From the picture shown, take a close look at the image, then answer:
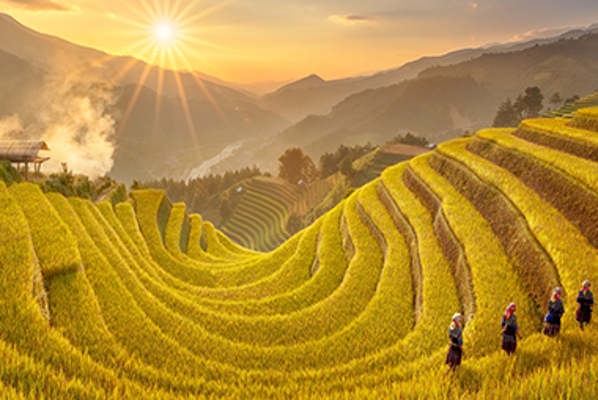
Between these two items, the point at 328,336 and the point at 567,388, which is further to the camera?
the point at 328,336

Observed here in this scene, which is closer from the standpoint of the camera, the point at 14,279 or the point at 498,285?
the point at 14,279

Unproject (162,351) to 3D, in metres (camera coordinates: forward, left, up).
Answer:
(10.43, 3.22, -3.50)

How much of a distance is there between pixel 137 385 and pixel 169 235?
29189 millimetres

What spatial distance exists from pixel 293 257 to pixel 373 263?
595cm

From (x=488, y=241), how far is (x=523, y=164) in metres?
6.47

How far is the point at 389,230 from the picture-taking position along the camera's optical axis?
68.3ft

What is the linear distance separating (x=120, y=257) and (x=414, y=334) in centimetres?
1134

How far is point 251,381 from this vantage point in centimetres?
970

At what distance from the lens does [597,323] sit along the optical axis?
795 cm

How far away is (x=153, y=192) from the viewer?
3878cm

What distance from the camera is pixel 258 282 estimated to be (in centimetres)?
2138

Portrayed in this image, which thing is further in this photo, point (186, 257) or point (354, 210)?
point (186, 257)

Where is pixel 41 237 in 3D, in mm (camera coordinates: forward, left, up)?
(13367, 7925, -1098)

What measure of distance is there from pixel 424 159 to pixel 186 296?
17416mm

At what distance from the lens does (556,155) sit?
18758mm

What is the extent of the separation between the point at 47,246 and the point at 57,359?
624cm

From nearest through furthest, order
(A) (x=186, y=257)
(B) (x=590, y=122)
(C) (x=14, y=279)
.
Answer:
(C) (x=14, y=279) < (B) (x=590, y=122) < (A) (x=186, y=257)

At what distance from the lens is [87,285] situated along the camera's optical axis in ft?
38.3

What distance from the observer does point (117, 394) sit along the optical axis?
6047mm

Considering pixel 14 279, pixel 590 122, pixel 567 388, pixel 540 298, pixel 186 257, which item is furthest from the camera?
pixel 186 257

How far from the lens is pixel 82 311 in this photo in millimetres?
10511

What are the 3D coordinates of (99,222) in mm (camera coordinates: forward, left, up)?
(20774, 9511, -1027)
